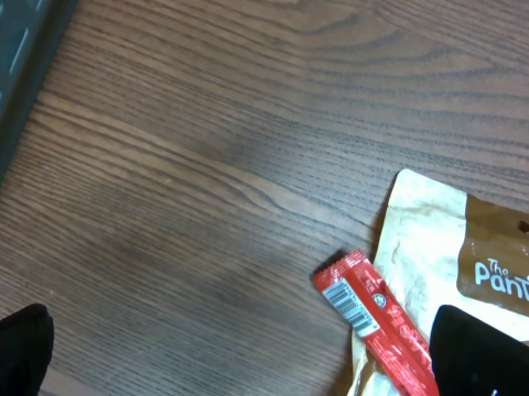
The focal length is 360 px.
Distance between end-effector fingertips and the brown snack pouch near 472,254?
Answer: That's about 17.0 centimeters.
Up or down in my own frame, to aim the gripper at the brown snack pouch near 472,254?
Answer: To aim directly at the brown snack pouch near 472,254, the end effector must shift, in its own frame, down.
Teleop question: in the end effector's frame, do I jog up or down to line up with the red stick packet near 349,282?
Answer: For pointing at the red stick packet near 349,282, the required vertical shift in the end effector's frame is down.
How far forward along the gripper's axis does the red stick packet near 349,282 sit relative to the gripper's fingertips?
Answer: Roughly 9.3 centimeters.
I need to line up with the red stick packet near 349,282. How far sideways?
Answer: For the red stick packet near 349,282: 6.6 centimeters right.
